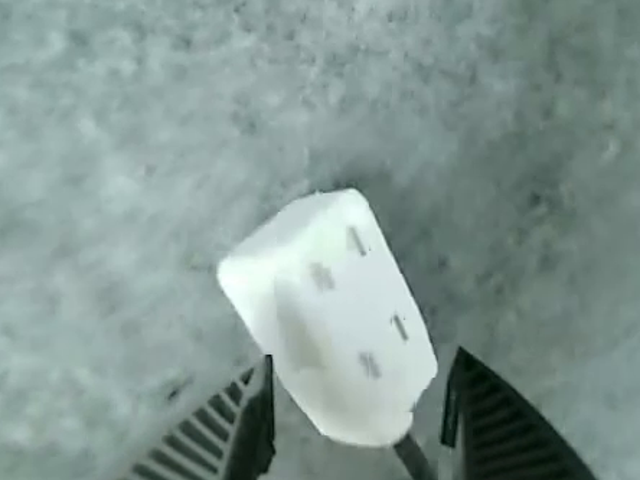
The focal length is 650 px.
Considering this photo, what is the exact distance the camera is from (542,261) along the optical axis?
0.518 feet

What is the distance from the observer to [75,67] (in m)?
0.14

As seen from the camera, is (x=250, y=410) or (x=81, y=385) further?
(x=81, y=385)

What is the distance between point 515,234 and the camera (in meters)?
0.16

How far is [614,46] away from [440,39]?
0.04 metres

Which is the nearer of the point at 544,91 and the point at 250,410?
the point at 250,410

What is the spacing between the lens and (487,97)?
0.15 meters

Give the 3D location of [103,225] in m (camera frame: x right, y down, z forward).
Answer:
(-0.046, -0.003, 0.142)

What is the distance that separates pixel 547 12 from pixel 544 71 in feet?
0.04

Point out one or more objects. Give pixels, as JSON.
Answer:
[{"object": "white outlet socket", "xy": [325, 309]}]

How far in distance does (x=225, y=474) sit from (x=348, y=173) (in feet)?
0.25

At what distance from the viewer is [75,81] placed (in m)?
0.14

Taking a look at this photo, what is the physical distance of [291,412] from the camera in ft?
0.51

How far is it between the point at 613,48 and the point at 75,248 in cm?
12.9

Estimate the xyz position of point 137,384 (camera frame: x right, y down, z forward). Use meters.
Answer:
(-0.041, 0.033, 0.149)

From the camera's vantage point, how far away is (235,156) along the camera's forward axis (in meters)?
0.14

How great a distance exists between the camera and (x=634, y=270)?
0.532 feet

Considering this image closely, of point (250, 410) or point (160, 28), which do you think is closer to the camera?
point (250, 410)
